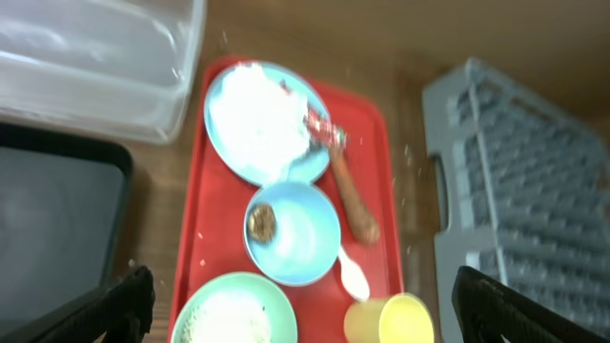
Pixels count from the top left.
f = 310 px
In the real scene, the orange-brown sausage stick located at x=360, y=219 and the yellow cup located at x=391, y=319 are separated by 124 mm, point to point.
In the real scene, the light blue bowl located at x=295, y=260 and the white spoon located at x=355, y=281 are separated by 86 mm, point to point.
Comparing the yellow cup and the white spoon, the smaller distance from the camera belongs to the yellow cup.
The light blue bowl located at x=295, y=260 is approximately 111 mm in width.
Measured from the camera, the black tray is 306 mm away.
